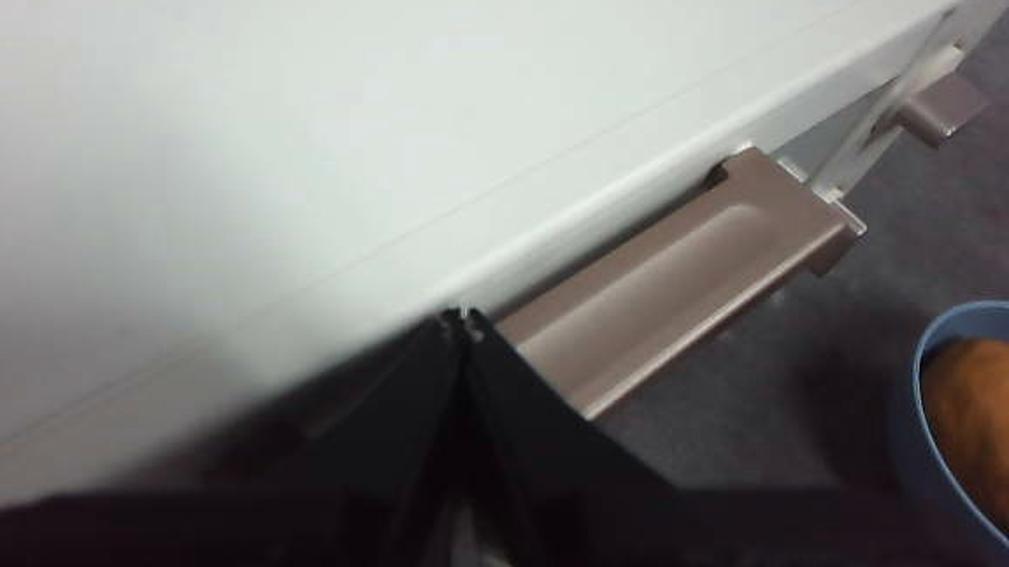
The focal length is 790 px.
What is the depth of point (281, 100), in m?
0.159
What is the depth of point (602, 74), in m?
0.175
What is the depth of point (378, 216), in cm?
14.3
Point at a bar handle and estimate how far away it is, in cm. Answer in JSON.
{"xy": [674, 290], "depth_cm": 15.8}
